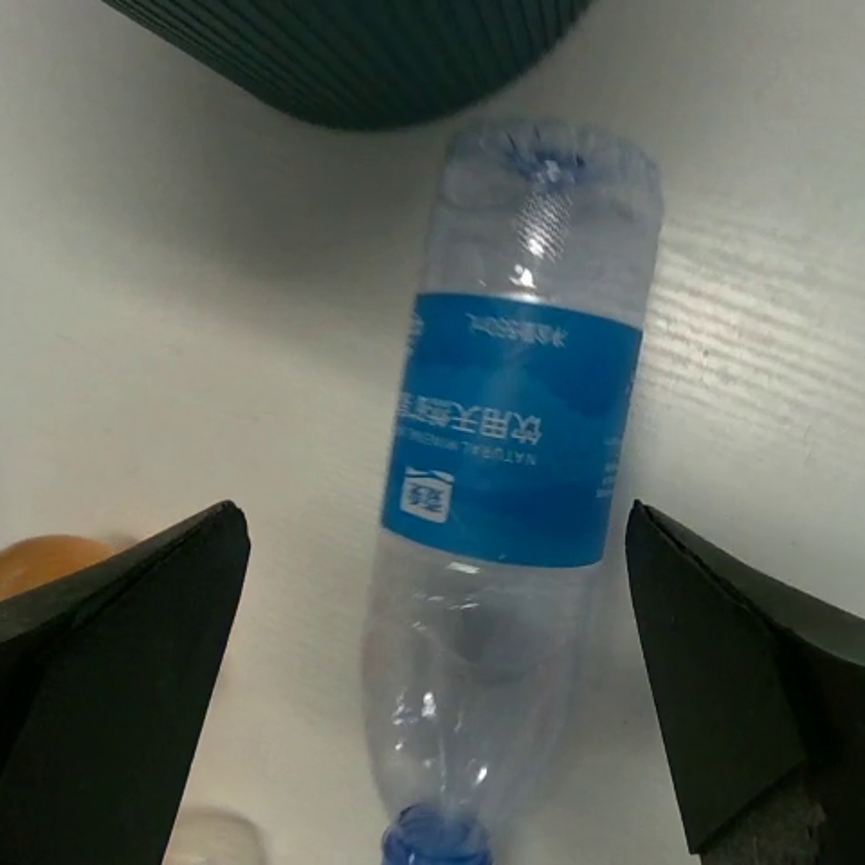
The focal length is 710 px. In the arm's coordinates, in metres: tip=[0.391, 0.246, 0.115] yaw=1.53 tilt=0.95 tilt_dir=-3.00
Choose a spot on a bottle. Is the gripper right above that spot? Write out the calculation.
Bottle: pixel (527, 323)
Spot straight below the gripper: (470, 513)
Error right in the picture ≈ 0.014 m
Error up in the picture ≈ 0.047 m
Picture right, in the arm's axes = (cos(yaw), sin(yaw)) = (cos(1.53), sin(1.53)) = (0.041, 0.999)
Picture up, in the arm's axes = (-sin(yaw), cos(yaw)) = (-0.999, 0.041)
Move = error right × picture right + error up × picture up = 0.014 × (0.041, 0.999) + 0.047 × (-0.999, 0.041) = (-0.046, 0.016) m
Target = tip + move = (0.391, 0.246) + (-0.046, 0.016) = (0.345, 0.262) m
Distance to move = √((-0.046)² + 0.016²) = 0.049 m
Lined up (within 0.02 m)? 0.049 ≥ 0.02, so no
